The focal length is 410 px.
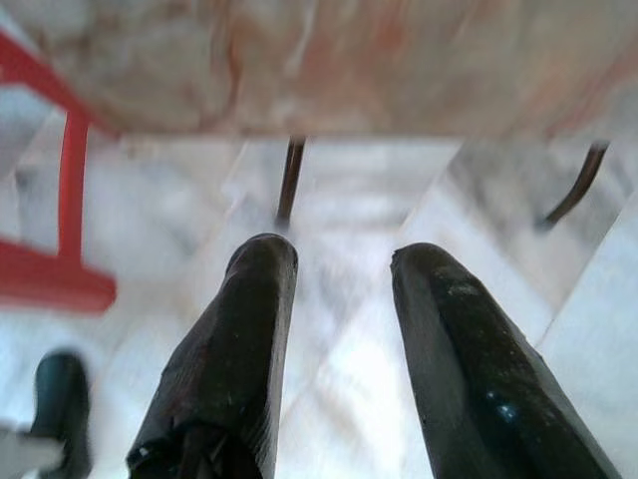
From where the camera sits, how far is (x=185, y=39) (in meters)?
0.294

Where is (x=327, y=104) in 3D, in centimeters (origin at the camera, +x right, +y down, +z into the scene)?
(1.4, -12.8, 39.7)

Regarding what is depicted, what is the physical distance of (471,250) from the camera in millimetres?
718

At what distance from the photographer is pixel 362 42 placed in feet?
1.006

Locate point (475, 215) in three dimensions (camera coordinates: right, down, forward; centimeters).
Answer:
(29.6, -3.5, 73.1)

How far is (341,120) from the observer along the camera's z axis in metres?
0.430

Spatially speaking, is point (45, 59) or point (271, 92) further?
point (271, 92)

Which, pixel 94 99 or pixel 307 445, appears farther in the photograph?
pixel 307 445

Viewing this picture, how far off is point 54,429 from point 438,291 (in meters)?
0.680

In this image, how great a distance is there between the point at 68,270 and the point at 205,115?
31.5 cm

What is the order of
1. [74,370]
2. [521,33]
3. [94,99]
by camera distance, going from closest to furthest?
[521,33] < [94,99] < [74,370]

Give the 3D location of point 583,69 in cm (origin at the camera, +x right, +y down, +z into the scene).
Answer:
(24.7, -15.0, 36.3)

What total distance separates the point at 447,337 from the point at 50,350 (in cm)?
72.3

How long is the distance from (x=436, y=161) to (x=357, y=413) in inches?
18.21

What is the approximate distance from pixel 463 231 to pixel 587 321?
27.9 cm

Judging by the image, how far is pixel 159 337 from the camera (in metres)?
0.640

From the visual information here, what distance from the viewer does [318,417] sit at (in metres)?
0.645

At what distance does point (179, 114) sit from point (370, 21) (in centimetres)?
21.2

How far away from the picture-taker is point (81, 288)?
57.3 centimetres

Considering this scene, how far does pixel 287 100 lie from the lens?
38.6 cm

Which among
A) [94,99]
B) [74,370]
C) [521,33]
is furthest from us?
[74,370]

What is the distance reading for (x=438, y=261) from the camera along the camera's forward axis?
84mm

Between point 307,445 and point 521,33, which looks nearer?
point 521,33
